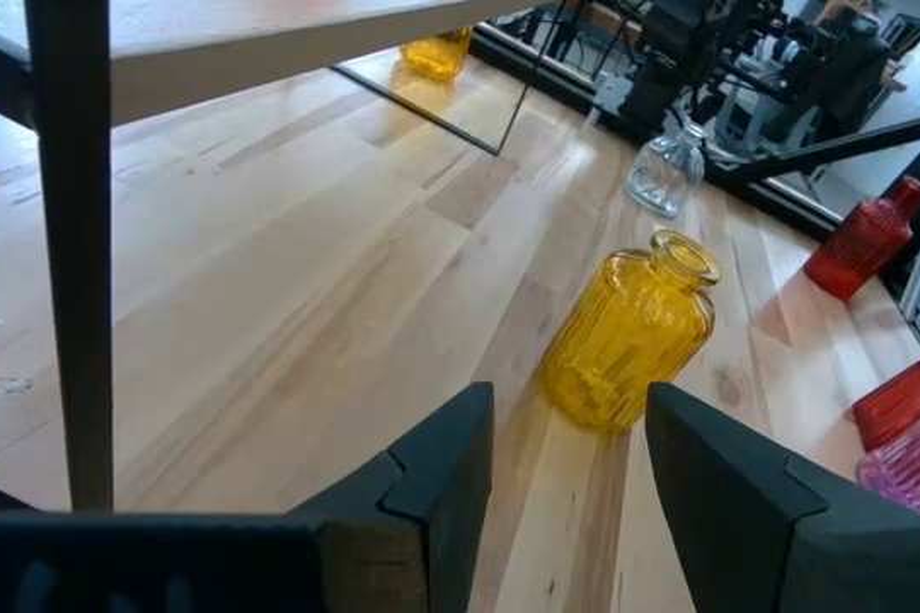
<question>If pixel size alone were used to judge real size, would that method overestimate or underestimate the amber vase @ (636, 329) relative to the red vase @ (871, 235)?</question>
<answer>overestimate</answer>
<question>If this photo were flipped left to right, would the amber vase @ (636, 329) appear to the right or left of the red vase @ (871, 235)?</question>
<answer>right</answer>
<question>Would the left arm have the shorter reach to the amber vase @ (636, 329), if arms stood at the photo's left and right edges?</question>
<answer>no</answer>
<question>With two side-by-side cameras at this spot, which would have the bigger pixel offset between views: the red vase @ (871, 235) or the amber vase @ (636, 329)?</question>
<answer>the amber vase</answer>
